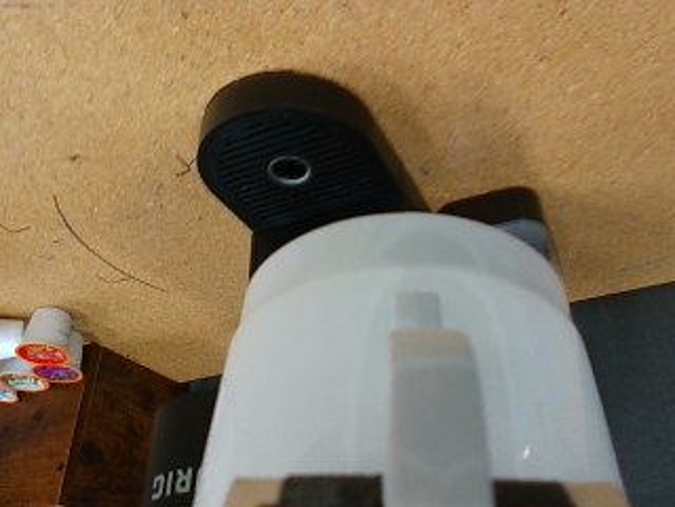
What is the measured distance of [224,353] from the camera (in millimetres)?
741

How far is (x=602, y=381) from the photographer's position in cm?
59.3

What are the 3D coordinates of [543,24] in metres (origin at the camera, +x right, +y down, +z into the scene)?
(0.108, -0.126, 0.359)

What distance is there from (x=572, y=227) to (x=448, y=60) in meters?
0.214

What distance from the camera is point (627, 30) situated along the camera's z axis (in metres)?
0.363

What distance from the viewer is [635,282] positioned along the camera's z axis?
603 mm

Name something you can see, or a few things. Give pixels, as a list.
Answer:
- cup (401,317)

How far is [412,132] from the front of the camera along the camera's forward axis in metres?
0.431

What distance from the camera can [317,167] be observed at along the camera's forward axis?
0.416 metres

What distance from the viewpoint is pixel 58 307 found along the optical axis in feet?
2.109

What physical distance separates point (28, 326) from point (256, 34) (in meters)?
0.423

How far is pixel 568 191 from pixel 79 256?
409mm

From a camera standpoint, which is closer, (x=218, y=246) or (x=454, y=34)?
(x=454, y=34)

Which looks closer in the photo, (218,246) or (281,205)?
(281,205)

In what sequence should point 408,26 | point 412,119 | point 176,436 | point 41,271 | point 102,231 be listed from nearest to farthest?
point 176,436 < point 408,26 < point 412,119 < point 102,231 < point 41,271

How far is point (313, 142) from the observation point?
39.5cm

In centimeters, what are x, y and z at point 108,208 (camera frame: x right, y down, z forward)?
(-18.6, -3.4, 50.2)

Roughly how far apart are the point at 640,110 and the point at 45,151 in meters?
0.397
